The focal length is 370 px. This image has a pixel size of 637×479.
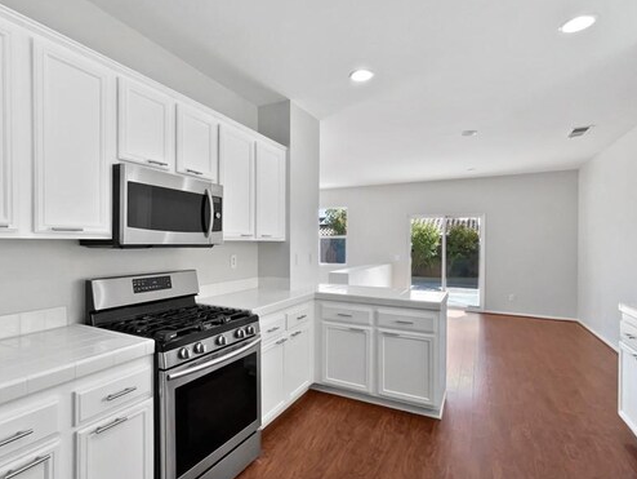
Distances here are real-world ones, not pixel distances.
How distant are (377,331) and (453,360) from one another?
188cm

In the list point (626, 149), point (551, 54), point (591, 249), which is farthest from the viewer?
point (591, 249)

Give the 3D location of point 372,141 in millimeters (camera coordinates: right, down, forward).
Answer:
(659, -1236, 4911)

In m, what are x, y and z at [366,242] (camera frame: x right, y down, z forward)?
(1.06, 0.09, 8.57)

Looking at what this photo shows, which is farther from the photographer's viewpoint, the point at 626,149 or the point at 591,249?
the point at 591,249

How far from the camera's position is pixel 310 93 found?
3338 mm

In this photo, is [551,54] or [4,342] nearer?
[4,342]

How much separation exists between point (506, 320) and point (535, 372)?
289 centimetres

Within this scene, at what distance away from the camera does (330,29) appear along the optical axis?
2371 millimetres

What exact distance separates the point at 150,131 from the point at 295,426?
2.28m

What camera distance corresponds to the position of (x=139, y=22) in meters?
2.26

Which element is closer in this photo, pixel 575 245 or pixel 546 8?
pixel 546 8

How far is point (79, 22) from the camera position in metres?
2.03

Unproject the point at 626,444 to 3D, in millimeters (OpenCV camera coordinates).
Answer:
(2089, 1414, 2633)

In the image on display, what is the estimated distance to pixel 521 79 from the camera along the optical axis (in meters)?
3.20

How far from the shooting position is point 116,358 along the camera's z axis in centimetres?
142

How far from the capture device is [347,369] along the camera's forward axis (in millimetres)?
3144

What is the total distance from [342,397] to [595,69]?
325 cm

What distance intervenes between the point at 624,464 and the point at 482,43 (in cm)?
282

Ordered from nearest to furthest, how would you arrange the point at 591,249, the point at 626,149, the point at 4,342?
the point at 4,342, the point at 626,149, the point at 591,249

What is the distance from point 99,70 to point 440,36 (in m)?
2.02

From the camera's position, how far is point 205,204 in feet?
7.90

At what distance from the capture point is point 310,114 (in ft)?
12.6
